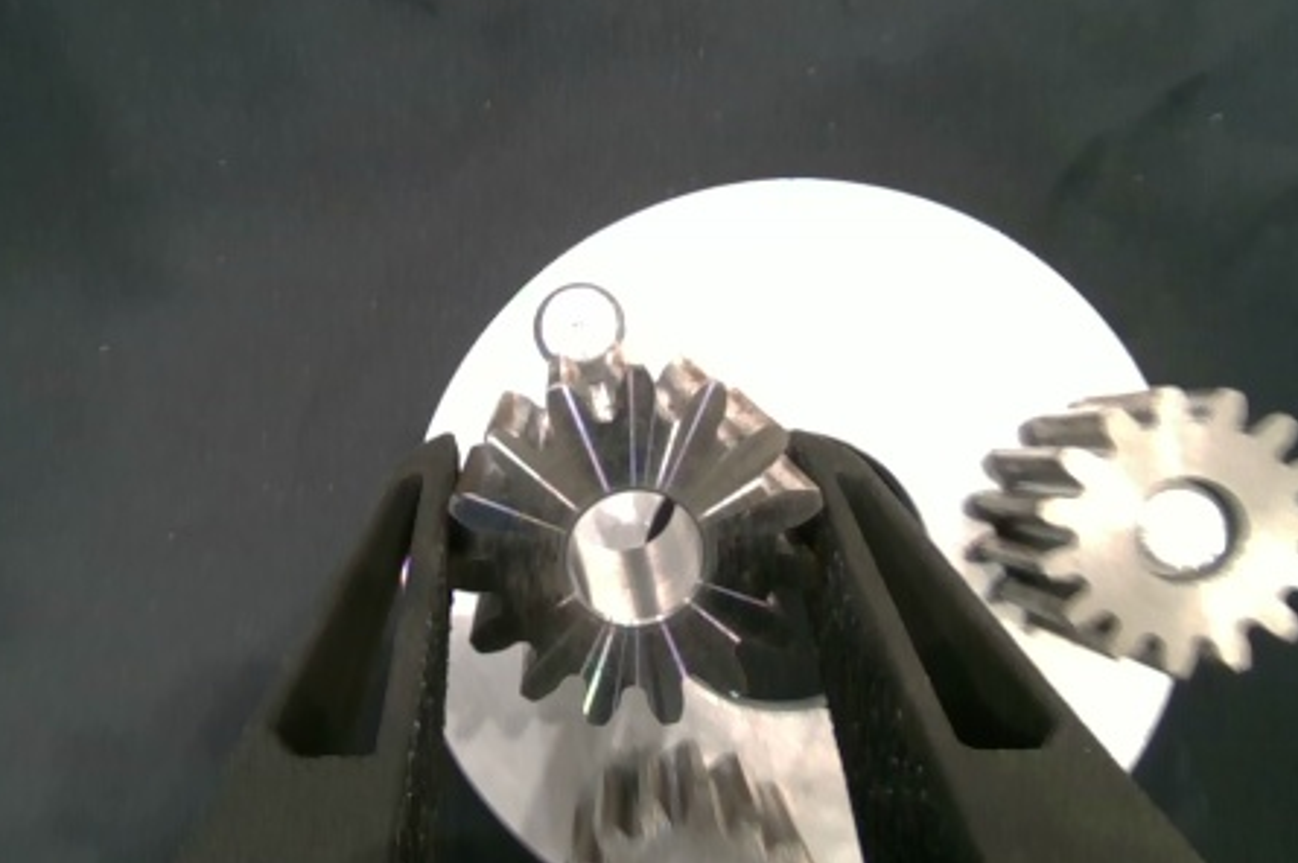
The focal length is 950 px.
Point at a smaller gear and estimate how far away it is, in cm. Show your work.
Position in the image: (1156, 523)
Endpoints: (1116, 653), (1204, 390)
Apparent span = sqrt((1204 - 1116)**2 + (653 - 390)**2) = 277 px
Physical span ~ 4.2 cm
Depth = focal length * physical span / apparent span = 950 * 4.2 / 277 = 14.4 cm
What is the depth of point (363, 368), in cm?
18.3
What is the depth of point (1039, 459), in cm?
14.9
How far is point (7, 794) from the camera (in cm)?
19.4
